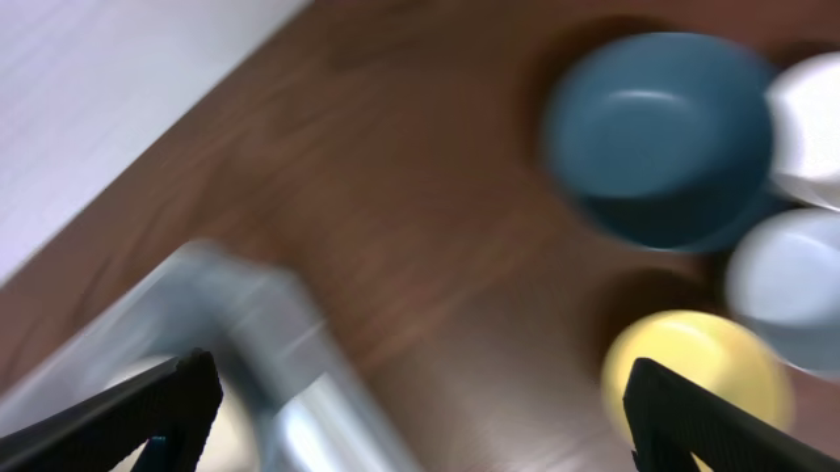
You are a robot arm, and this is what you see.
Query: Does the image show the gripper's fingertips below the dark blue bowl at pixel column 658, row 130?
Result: Yes.
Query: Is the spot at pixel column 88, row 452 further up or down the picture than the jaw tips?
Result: In the picture, the spot at pixel column 88, row 452 appears further down.
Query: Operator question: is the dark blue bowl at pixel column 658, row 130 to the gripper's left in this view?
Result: No
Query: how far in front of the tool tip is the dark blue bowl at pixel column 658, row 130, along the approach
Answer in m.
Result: Close to 0.309 m.
